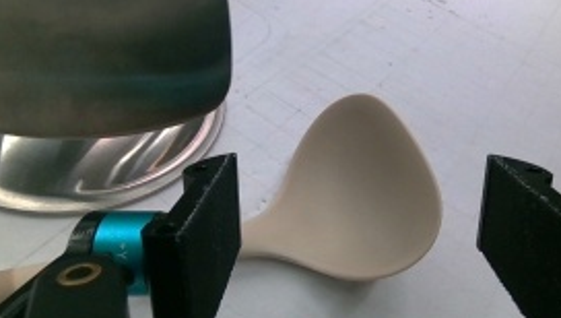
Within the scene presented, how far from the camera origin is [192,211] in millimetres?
80

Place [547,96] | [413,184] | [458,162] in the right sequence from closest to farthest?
[413,184] < [458,162] < [547,96]

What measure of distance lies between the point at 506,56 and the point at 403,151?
0.22m

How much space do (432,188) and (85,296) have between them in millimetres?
141

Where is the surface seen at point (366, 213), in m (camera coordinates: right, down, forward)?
(0.040, 0.025, 0.206)

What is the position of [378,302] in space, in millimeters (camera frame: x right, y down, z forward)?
(45, 65, 199)

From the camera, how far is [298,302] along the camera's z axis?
195mm

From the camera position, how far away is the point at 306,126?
26.6 centimetres

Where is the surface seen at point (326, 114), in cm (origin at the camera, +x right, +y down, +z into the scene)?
(2.3, -2.1, 21.4)

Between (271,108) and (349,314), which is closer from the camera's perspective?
(349,314)

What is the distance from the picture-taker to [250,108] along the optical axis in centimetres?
27.0

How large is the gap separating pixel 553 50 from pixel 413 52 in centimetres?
14.0

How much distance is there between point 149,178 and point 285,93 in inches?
4.02

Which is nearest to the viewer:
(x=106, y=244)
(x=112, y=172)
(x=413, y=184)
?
(x=106, y=244)

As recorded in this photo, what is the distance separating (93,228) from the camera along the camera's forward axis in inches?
3.22

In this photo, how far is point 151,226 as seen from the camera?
7.7 centimetres

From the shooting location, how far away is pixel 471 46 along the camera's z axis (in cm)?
35.0

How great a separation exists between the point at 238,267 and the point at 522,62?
28.8 centimetres

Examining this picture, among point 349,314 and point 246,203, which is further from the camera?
point 246,203

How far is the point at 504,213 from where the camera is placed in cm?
9.2

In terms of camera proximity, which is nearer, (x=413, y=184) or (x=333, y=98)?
(x=413, y=184)

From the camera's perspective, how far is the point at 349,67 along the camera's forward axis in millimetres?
310

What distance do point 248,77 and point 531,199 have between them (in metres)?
0.23
